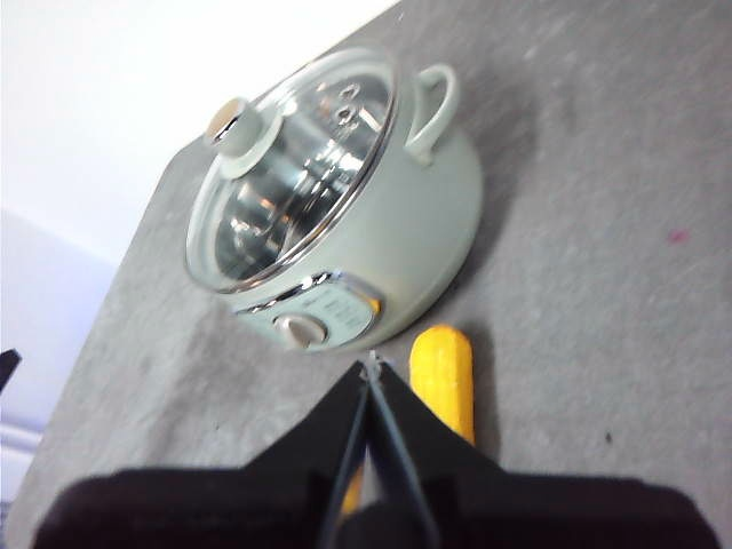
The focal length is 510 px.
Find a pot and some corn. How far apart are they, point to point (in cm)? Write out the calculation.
Pot: pixel (378, 229), depth ≈ 34.7 cm
Corn: pixel (443, 382), depth ≈ 33.9 cm
Offset in the image plane ≈ 11.0 cm
Depth offset = 34.7 - 33.9 = 0.8 cm
Total distance = √(offset in the image plane² + depth offset²) = √(11.0² + 0.8²) = 11.0 cm
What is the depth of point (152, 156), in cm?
114.1
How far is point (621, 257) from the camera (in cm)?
34.1
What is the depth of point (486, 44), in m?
0.556
